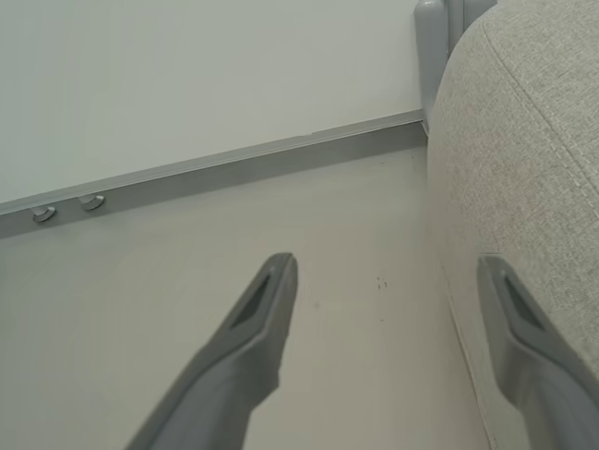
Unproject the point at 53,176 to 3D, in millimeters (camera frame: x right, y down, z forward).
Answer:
(-342, -69, 694)

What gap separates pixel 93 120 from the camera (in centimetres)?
63.5

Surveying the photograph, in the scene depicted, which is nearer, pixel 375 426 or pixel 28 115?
pixel 375 426

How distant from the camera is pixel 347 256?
1.891 feet

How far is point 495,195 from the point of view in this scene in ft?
0.713

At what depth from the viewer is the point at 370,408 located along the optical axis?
1.424 feet

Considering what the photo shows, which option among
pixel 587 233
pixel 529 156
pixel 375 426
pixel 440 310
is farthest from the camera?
pixel 440 310

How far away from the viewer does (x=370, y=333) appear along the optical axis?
1.613ft

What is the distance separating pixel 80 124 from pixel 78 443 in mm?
389

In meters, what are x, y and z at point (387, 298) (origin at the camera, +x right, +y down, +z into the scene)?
(0.103, 0.086, 0.517)

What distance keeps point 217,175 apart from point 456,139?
54.4cm

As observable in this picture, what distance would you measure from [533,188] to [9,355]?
655mm

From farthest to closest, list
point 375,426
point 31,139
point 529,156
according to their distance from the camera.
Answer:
point 31,139 → point 375,426 → point 529,156

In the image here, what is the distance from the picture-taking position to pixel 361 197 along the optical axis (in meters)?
0.644

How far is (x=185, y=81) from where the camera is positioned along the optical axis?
0.601 meters

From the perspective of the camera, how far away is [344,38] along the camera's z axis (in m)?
0.565

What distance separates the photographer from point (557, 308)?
163mm

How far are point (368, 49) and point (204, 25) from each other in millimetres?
200

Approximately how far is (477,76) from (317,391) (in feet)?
1.122

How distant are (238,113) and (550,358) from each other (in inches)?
23.69

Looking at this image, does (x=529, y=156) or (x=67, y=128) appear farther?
(x=67, y=128)

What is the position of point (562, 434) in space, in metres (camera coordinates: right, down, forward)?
(0.039, 0.031, 0.061)

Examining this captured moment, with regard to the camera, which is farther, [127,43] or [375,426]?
[127,43]
